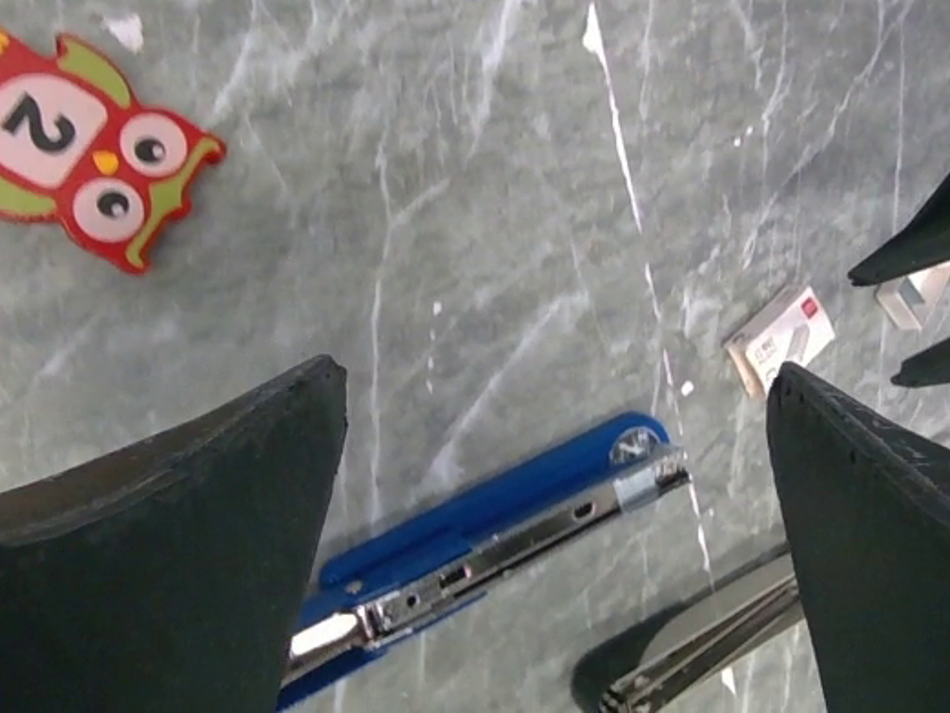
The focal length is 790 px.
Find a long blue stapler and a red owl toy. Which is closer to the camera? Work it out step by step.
Long blue stapler: pixel (398, 584), depth: about 26.2 cm
Red owl toy: pixel (81, 157), depth: about 22.3 cm
Depths: 22.3 < 26.2
Answer: red owl toy
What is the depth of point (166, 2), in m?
0.25
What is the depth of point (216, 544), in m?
0.10
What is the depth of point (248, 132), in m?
0.27
